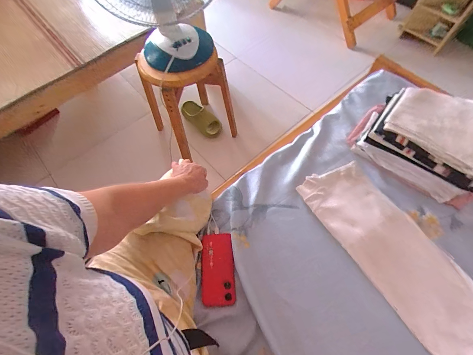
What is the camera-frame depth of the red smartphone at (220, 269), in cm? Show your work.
Edge pixels: (218, 233), (218, 307)
Physical span across the view ≈ 18.2 cm
Apparent span = 307 - 233 = 74 px
Focal length ≈ 250 px
Distance from the camera = focal length × physical span / apparent span = 250 × 18.2 / 74 = 61.5 cm
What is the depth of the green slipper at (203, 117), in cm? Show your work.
Edge pixels: (183, 102), (218, 135)
Physical span across the view ≈ 24.5 cm
Apparent span = √((218 - 183)² + (135 - 102)²) = 48 px
Distance from the camera = focal length × physical span / apparent span = 250 × 24.5 / 48 = 127.6 cm
